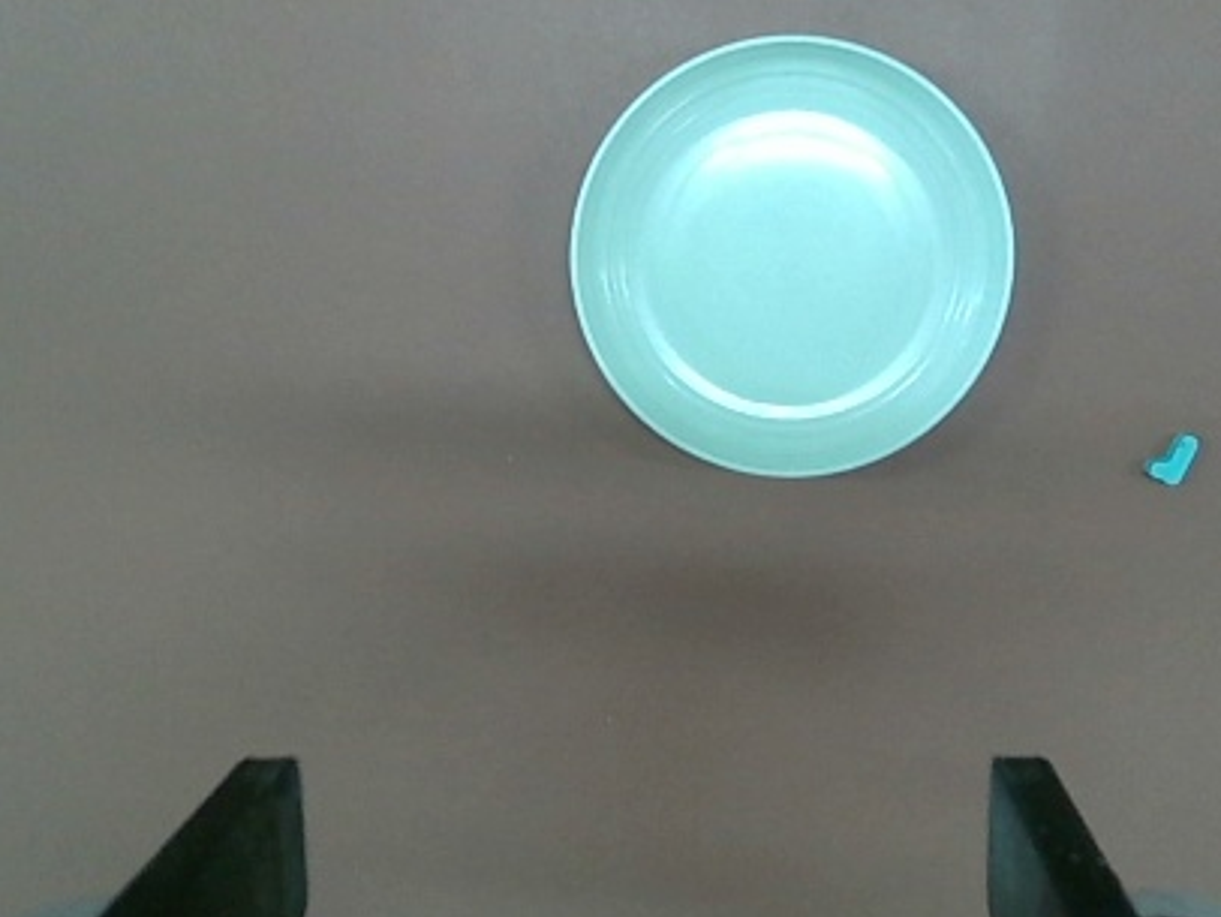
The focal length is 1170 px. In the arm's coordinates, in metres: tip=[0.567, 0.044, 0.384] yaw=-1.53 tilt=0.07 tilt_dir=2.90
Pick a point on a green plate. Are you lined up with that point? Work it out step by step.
Green plate: at (789, 223)
Where the gripper would land: (717, 345)
Gap right in the image: about 0.034 m
Gap up in the image: about 0.056 m
Image right, in the arm's axes = (cos(yaw), sin(yaw)) = (cos(-1.53), sin(-1.53)) = (0.041, -0.999)
Image up, in the arm's axes = (-sin(yaw), cos(yaw)) = (0.999, 0.041)
Move = gap right * image right + gap up * image up = 0.034 * (0.041, -0.999) + 0.056 * (0.999, 0.041) = (0.057, -0.032) m
New position = tip + move = (0.567, 0.044) + (0.057, -0.032) = (0.624, 0.012) m
Length of the move = sqrt(0.057^2 + (-0.032)^2) = 0.065 m
Lined up (within 0.02 m)? 0.065 >= 0.02, so no
